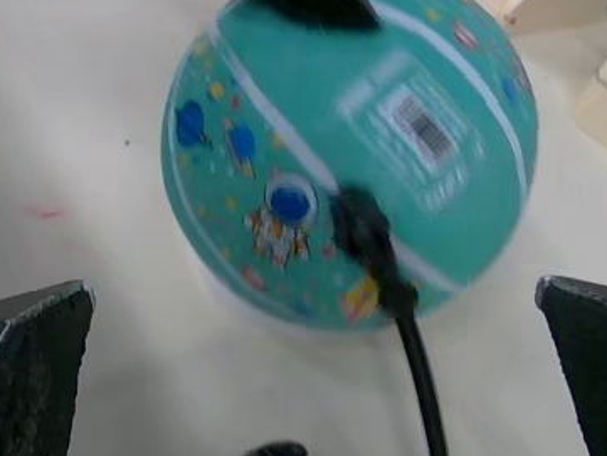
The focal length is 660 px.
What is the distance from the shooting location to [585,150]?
0.570 m

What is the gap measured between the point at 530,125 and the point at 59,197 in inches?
9.75

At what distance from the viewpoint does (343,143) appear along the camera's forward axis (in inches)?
10.87

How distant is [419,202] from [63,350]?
21.9cm

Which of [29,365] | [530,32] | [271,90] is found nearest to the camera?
[29,365]

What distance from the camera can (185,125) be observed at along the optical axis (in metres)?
0.305

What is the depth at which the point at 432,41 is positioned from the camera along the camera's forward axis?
28.0cm

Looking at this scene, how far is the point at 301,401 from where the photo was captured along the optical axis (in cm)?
32.5

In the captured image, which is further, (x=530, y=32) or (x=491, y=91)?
(x=530, y=32)

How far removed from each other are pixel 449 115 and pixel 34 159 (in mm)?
236

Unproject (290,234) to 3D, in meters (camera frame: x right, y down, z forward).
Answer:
(-0.006, 0.003, 0.295)

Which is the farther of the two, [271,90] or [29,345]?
[271,90]

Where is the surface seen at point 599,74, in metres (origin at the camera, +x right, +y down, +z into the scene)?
(0.246, -0.127, 0.572)

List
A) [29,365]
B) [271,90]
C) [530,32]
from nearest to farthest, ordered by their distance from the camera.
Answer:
[29,365]
[271,90]
[530,32]

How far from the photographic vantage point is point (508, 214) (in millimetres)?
315

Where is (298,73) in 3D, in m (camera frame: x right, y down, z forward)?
(-0.003, -0.064, 0.278)

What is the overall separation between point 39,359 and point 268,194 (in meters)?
0.217

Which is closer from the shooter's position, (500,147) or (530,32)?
(500,147)

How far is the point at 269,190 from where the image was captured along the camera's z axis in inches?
11.38

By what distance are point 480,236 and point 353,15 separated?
0.373ft

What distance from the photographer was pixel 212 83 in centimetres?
29.5

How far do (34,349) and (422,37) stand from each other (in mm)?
239

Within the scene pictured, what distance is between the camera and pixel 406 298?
29.1cm
